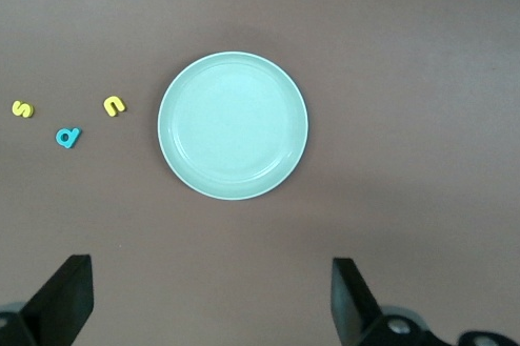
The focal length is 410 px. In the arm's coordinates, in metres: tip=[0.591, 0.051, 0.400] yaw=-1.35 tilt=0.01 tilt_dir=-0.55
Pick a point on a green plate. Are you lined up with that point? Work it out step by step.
Green plate: pixel (234, 125)
Where the gripper would land: (229, 131)
Gap right in the picture: about 0.007 m
Gap up in the picture: about 0.009 m
Picture right, in the arm's axes = (cos(yaw), sin(yaw)) = (cos(-1.35), sin(-1.35)) = (0.219, -0.976)
Picture up, in the arm's axes = (-sin(yaw), cos(yaw)) = (0.976, 0.219)
Move = gap right * picture right + gap up * picture up = 0.007 * (0.219, -0.976) + 0.009 * (0.976, 0.219) = (0.010, -0.005) m
Target = tip + move = (0.591, 0.051) + (0.010, -0.005) = (0.601, 0.046) m
Length of the move = sqrt(0.010^2 + (-0.005)^2) = 0.011 m
Lined up (within 0.02 m)? 0.011 < 0.02, so yes
